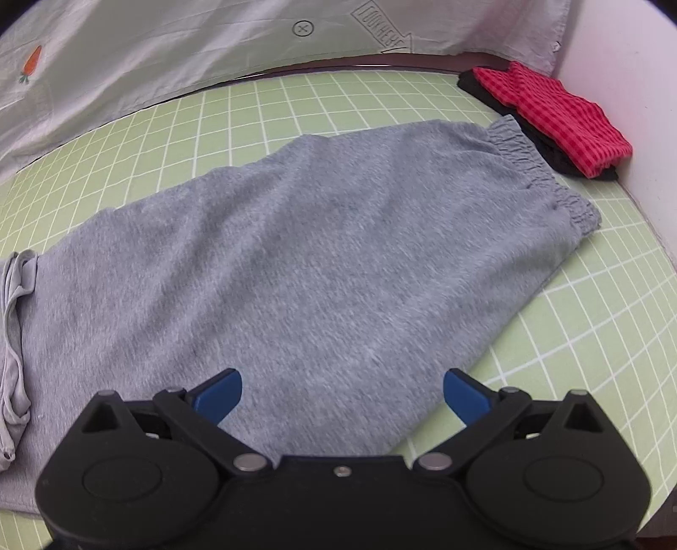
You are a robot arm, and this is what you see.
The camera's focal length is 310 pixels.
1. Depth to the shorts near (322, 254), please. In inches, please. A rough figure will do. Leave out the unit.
9
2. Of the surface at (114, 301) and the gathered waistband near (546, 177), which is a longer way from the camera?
gathered waistband near (546, 177)
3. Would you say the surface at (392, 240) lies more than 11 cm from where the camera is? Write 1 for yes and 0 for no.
1
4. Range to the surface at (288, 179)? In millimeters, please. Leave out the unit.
255
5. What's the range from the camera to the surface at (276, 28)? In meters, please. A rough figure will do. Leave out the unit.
0.32
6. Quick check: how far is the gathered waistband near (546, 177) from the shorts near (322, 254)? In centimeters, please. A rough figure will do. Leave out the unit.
25
